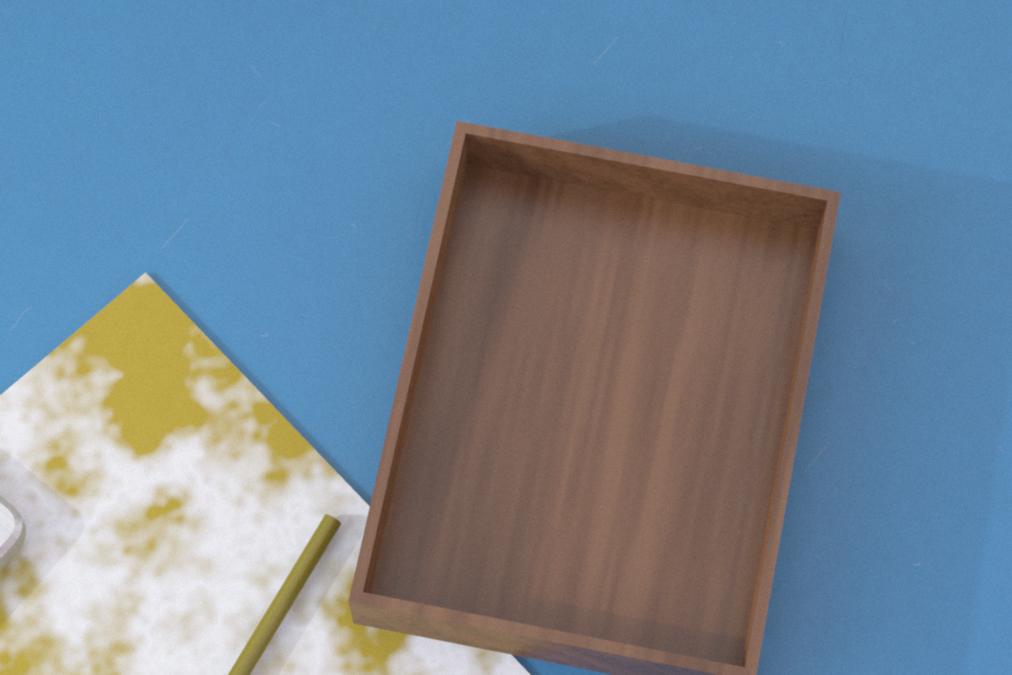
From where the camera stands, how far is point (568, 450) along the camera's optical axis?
89.6cm

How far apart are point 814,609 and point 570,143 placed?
0.167 meters

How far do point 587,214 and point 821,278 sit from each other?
84 millimetres

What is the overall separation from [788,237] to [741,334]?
0.122 feet

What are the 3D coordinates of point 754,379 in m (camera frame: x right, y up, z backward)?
(0.080, -0.014, -0.904)

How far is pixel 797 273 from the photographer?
915 mm

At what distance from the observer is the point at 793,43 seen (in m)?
0.947

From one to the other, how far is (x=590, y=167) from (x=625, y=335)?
5.5 cm

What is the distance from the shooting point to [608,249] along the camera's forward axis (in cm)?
91.8

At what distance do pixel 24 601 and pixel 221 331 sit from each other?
0.108 m

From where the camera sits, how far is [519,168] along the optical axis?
92.2 centimetres

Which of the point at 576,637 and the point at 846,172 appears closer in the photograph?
the point at 576,637

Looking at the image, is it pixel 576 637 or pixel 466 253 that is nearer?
pixel 576 637

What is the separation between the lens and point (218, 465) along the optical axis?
0.897m

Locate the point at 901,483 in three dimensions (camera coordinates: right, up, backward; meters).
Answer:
(0.126, -0.046, -0.898)

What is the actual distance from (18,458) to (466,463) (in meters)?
0.142

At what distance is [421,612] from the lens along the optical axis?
852mm

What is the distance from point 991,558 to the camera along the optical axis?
2.919 ft

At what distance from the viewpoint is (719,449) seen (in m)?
0.896

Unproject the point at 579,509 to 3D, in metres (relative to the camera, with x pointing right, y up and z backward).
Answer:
(0.023, -0.054, -0.890)
